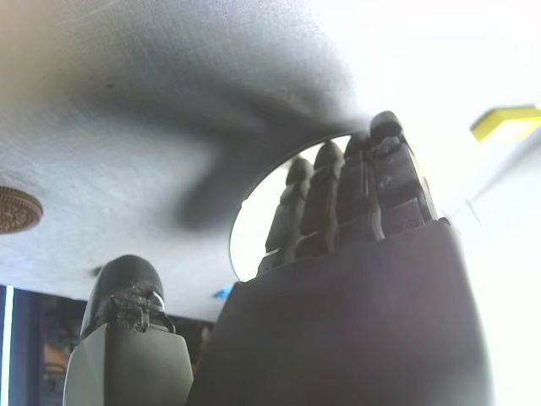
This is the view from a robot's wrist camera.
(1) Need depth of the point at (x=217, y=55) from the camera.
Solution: Its depth is about 12.4cm.
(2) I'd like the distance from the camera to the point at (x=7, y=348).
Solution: About 40.6cm.
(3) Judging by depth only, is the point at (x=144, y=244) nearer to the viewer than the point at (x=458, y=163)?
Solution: yes
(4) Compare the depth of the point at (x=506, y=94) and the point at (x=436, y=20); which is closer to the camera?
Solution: The point at (x=436, y=20) is the nearer one.
